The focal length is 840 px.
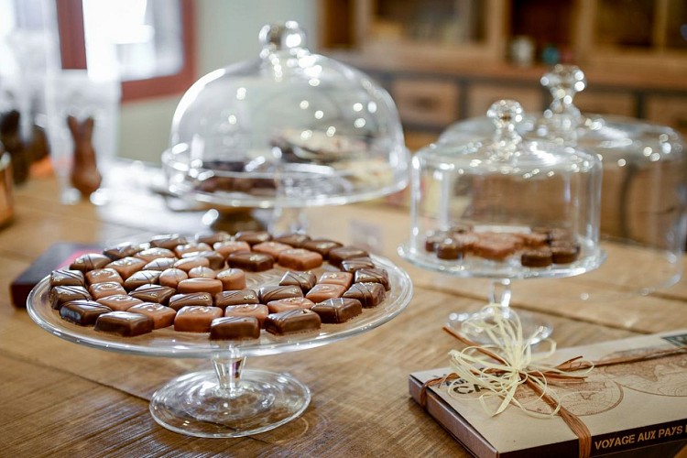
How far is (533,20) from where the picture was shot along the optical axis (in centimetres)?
385

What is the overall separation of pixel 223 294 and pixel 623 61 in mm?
2876

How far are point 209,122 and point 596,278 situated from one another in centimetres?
82

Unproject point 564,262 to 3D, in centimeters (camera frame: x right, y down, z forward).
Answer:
(30, 5, 114)

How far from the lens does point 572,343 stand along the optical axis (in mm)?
1179

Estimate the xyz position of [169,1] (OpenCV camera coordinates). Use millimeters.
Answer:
(-729, -956, 3539)

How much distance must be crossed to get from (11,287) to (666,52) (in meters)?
2.83

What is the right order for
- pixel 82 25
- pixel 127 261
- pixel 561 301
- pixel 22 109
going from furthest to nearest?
1. pixel 82 25
2. pixel 22 109
3. pixel 561 301
4. pixel 127 261

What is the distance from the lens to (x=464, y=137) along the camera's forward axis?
60.9 inches

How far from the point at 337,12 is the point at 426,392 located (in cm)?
353

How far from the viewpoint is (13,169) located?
6.79 feet

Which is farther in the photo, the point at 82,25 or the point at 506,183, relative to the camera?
the point at 82,25

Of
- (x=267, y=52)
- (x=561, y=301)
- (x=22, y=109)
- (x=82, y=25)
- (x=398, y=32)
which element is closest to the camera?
(x=561, y=301)

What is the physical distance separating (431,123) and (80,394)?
2938mm

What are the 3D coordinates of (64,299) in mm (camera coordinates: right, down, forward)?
(-296, 75, 895)

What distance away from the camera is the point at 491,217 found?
56.0 inches

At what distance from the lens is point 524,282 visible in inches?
57.3

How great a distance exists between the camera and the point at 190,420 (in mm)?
946

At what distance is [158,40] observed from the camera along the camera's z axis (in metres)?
3.54

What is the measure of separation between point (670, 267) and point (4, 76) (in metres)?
1.79

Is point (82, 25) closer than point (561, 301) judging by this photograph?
No

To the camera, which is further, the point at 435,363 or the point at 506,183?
the point at 506,183

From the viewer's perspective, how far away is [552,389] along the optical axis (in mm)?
912
